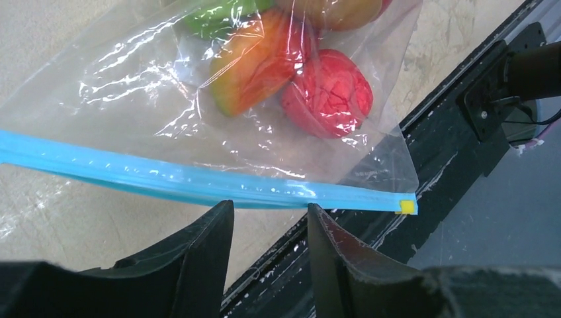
(1) To bring the teal zip strip to the orange-green fruit near (x=260, y=59), is the motion to the right or to the left in the image?
Solution: Right.
(2) Within the camera frame, is the teal zip strip situated up or down from the orange-green fruit near (x=260, y=59)?
Solution: Down.
(3) Judging by depth from the camera, is the orange-green fruit near (x=260, y=59) closer or farther than the teal zip strip?
Solution: Farther.
